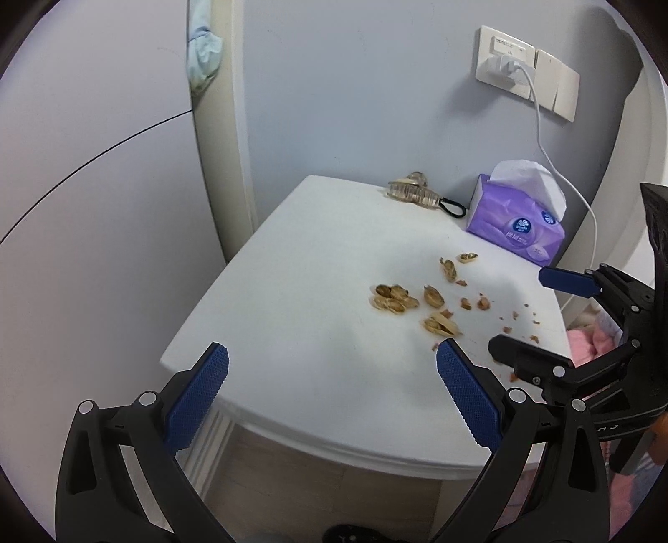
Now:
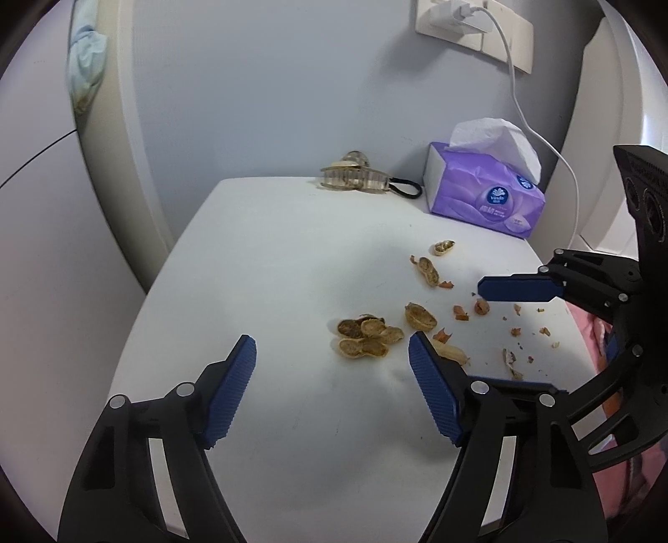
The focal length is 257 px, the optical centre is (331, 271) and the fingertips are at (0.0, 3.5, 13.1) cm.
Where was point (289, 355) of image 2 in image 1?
[339, 298]
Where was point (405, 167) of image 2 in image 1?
[456, 191]
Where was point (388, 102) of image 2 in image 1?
[448, 137]
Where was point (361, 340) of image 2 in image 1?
[389, 300]
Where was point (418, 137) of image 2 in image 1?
[469, 168]
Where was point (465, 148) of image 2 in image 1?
[502, 183]
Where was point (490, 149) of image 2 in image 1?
[523, 186]
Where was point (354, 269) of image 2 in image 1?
[396, 257]
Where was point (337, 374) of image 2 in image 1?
[367, 316]
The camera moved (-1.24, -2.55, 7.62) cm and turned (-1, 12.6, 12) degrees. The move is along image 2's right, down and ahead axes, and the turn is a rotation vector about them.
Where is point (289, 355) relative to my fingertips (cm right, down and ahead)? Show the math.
In image 1: (339, 298)
Lens distortion: too large to triangulate
Depth by eye: about 13.9 cm
Right of the camera: about -2.4 cm
Down from the camera: about 4.7 cm
Offset = (right, down, depth) - fingertips = (-2.4, 4.7, 13.9) - (0.0, 3.5, 13.1) = (-2.4, 1.2, 0.8) cm
Between the fingers? maybe
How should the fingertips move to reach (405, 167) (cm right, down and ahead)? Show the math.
In image 1: (456, 191)
Lens distortion: too large to triangulate
Depth by eye: about 30.3 cm
Right of the camera: about 9.6 cm
Down from the camera: about -13.5 cm
Offset = (right, down, depth) - fingertips = (9.6, -13.5, 30.3) - (0.0, 3.5, 13.1) = (9.6, -17.0, 17.2) cm
Between the fingers? no
